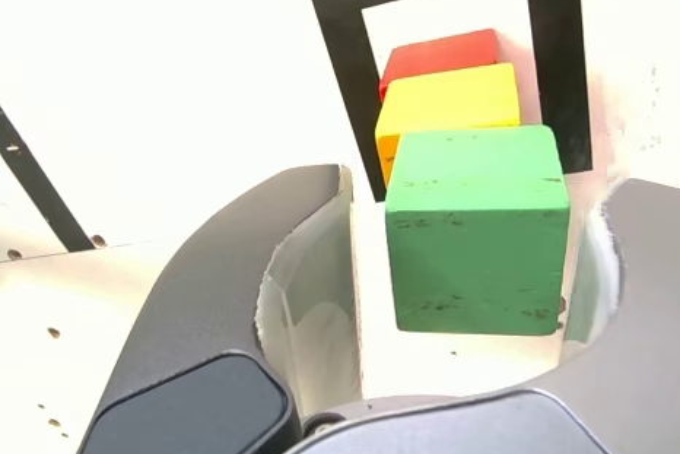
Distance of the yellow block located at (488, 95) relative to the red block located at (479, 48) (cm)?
4.5
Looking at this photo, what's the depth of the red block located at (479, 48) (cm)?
20.3
